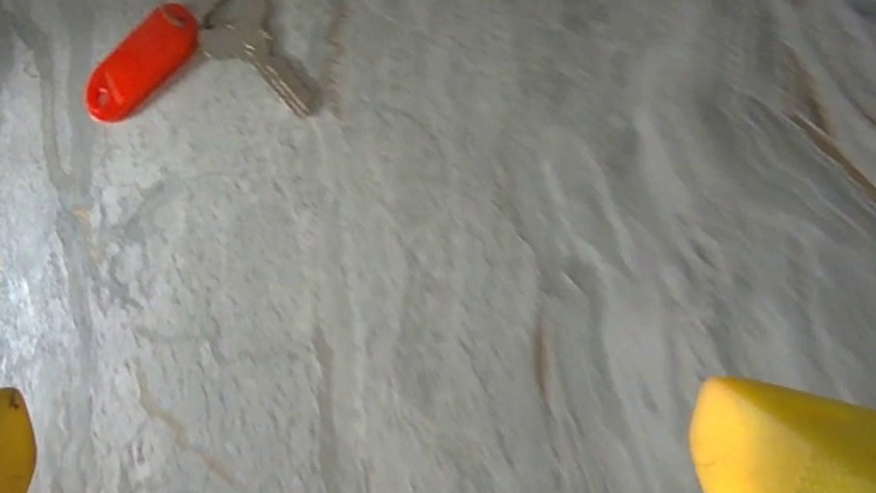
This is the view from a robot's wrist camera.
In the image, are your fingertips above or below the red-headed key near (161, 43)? Below.
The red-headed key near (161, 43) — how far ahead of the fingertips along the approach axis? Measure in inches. Approx. 5.5 inches.
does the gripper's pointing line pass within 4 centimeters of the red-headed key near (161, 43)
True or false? False.
